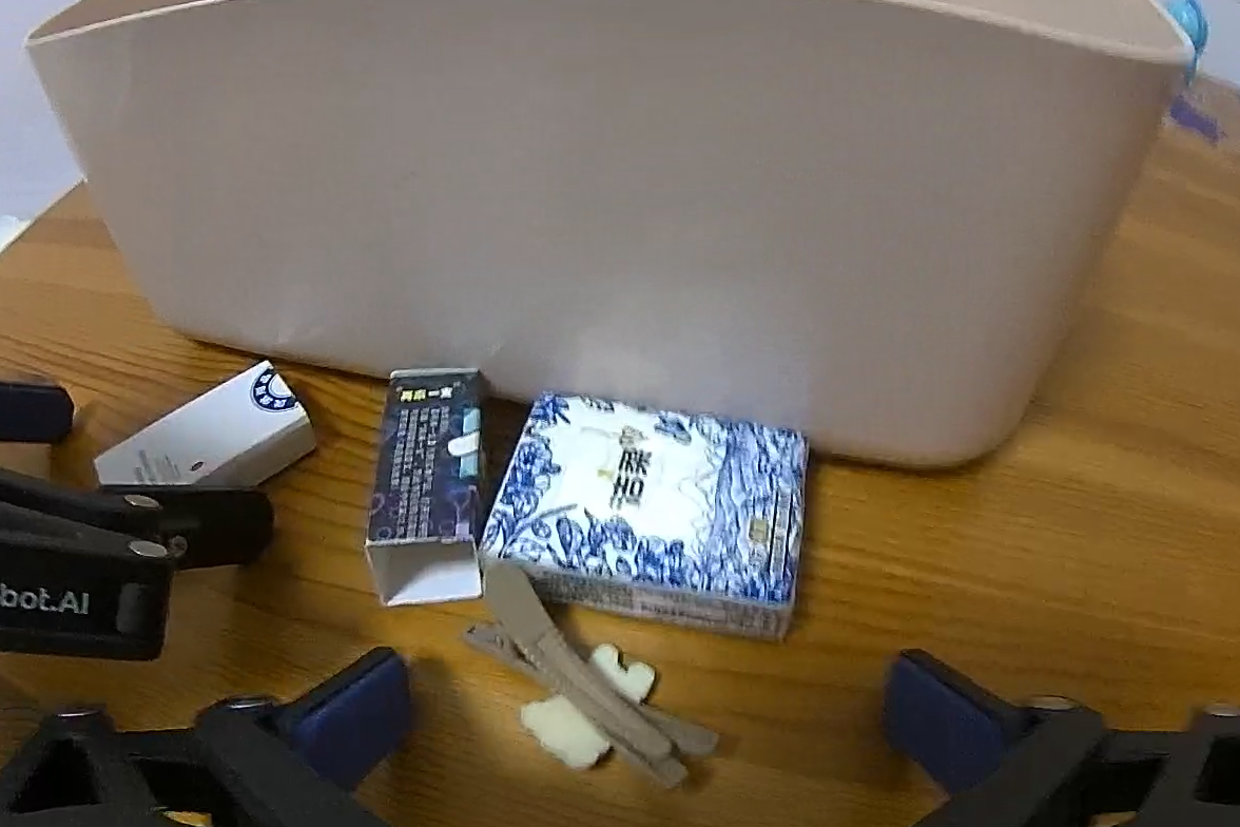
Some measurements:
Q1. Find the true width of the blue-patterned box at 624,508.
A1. 0.063 meters.

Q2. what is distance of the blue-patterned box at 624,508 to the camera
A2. 0.159 meters.

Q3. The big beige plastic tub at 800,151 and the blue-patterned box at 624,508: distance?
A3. 0.077 meters.

